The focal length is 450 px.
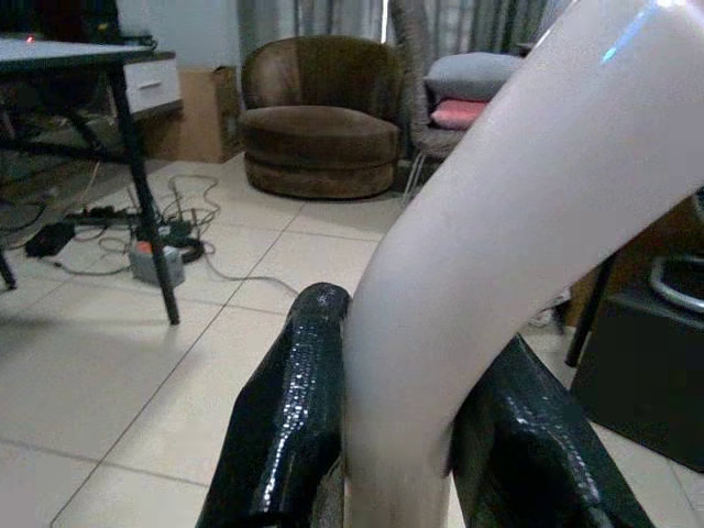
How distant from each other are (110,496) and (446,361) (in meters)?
0.880

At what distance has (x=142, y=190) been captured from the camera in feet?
3.102

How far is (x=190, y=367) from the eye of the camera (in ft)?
3.207

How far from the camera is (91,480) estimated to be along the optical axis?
76.1 cm

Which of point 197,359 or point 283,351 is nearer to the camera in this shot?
point 283,351

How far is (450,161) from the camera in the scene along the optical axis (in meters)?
0.063

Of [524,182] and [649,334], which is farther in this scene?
[649,334]

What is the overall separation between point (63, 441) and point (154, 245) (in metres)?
0.422

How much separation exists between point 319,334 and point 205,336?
1073 mm

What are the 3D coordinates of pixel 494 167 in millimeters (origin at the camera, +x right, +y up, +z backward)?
(18, 12, -57)

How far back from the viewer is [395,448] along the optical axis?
69mm

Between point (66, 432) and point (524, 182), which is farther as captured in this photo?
point (66, 432)

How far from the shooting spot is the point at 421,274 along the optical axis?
0.060 meters

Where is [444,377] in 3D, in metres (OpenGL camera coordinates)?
(0.013, -0.017, -0.063)

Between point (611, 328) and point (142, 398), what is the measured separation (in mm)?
911

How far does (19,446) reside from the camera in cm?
81.1

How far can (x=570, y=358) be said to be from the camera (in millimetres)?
981

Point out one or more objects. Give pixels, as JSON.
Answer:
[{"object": "brown armchair", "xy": [320, 122]}]
